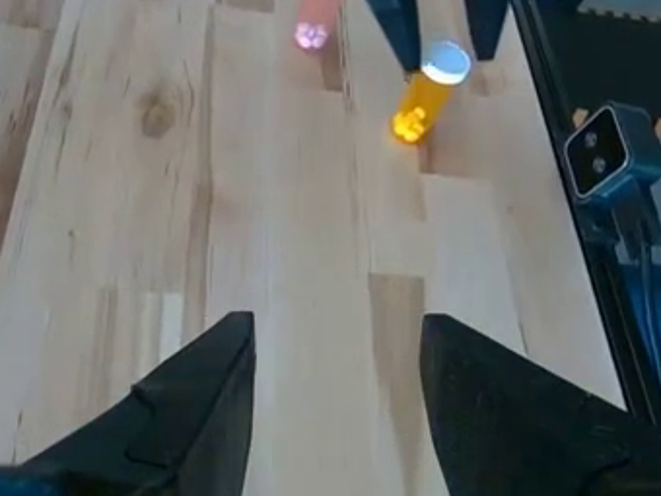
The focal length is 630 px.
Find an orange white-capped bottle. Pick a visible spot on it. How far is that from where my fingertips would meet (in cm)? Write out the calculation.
Where the fingertips would meet: at (350, 345), depth ≈ 11.0 cm
Orange white-capped bottle: at (440, 74), depth ≈ 33.7 cm
Forward = object depth - fingertip depth = 33.7 - 11.0 = 22.7 cm
Right of the fingertips ≈ 7.0 cm
Down from the fingertips ≈ -10.5 cm
Distance = √(forward² + right² + down²) = √(22.7² + 7.0² + (-10.5)²) = 26.0 cm
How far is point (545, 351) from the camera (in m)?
0.332
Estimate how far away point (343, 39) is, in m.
0.422
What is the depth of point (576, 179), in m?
0.378
